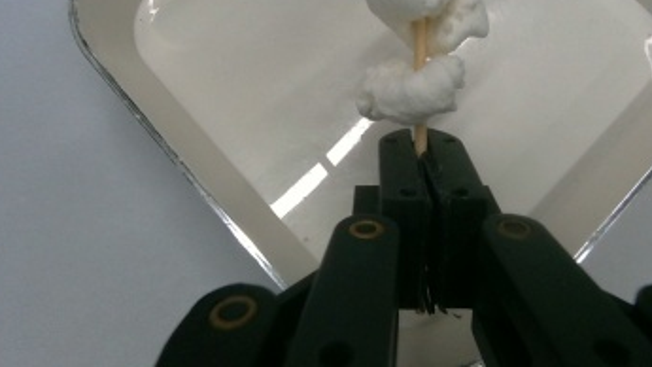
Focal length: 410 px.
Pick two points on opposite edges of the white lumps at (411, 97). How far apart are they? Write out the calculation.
Physical span ~ 1.4 cm
Edges: (407, 63), (414, 123)
Span in pixels = sqrt((414 - 407)**2 + (123 - 63)**2) = 60 px
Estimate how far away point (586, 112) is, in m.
0.127
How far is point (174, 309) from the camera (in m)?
0.107
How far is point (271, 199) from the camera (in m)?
0.114
